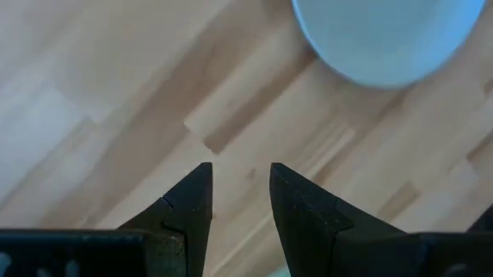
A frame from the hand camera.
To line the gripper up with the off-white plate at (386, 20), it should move 6 inches to the right and 2 inches up.
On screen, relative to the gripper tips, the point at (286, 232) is lower.
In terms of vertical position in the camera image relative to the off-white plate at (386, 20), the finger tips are further down.
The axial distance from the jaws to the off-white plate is 7 inches.
